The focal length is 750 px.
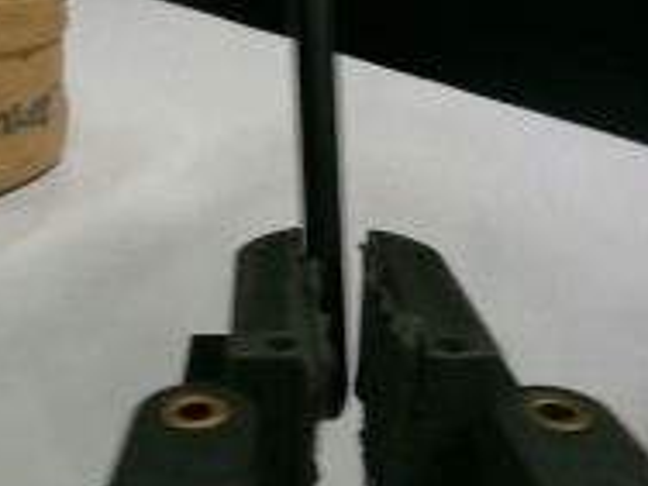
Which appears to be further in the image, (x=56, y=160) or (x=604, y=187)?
(x=604, y=187)

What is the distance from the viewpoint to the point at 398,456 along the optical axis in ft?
0.281

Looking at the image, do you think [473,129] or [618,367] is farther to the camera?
[473,129]

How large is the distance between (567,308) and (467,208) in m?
0.077

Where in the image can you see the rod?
(318, 118)

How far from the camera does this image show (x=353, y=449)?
0.720 feet

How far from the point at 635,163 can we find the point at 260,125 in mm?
220

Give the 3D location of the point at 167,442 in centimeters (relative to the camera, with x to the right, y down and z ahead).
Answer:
(-1.5, 1.8, 6.8)

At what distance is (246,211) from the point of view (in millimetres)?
324

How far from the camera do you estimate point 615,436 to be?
2.82 inches

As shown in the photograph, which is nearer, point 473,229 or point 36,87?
point 36,87

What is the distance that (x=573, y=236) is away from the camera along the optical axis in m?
0.361

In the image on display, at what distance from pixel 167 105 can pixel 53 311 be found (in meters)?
0.187

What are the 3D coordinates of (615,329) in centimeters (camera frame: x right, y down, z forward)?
(11.3, 3.4, 30.1)

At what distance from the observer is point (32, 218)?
287 millimetres

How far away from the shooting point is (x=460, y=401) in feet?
0.267

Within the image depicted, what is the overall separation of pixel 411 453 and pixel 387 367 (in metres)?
0.012

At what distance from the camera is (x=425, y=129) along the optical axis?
1.434ft
